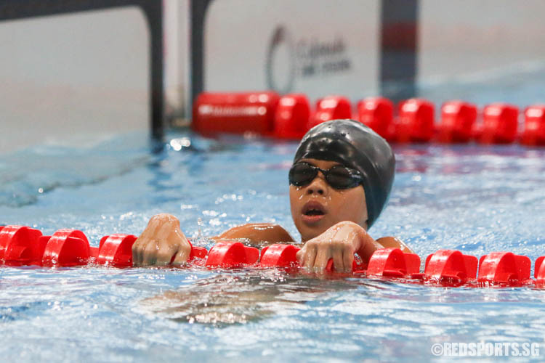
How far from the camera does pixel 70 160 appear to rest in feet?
55.0

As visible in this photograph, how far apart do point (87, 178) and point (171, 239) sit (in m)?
7.94

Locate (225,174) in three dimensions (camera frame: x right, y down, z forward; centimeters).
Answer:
(-47, -7, 1487)

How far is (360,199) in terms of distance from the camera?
23.6 feet

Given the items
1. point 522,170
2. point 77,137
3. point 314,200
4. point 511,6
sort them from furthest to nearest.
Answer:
point 511,6 > point 77,137 > point 522,170 > point 314,200

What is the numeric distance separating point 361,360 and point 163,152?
48.3ft

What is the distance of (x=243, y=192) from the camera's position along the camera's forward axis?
1258 cm

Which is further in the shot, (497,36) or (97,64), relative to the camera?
(497,36)

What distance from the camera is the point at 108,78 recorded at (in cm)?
2070

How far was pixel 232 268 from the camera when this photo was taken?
21.3ft

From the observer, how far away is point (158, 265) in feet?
21.3

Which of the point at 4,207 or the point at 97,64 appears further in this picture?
the point at 97,64

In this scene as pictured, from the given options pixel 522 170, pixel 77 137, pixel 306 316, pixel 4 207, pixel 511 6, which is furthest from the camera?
pixel 511 6

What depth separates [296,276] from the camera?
19.9 feet

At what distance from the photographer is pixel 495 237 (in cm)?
944

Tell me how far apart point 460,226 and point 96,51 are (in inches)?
427

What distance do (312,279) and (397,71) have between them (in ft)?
70.7

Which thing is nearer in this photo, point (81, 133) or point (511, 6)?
point (81, 133)

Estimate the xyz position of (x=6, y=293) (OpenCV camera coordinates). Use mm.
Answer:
(-1021, 431, 5652)

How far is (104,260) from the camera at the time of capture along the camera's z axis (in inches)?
273

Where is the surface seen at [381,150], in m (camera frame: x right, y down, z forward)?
(0.55, -0.16, 7.47)

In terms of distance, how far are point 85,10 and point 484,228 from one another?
10.3m

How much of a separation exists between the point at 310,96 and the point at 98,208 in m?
16.4
